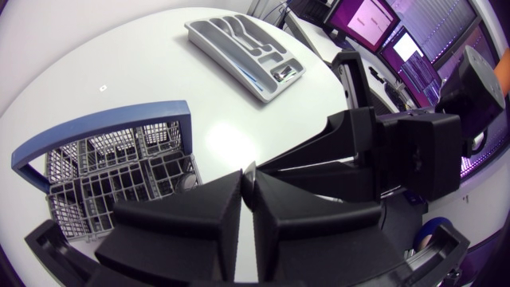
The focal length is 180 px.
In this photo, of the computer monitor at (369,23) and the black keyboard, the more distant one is the black keyboard.
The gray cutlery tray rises six centimetres from the tabletop.
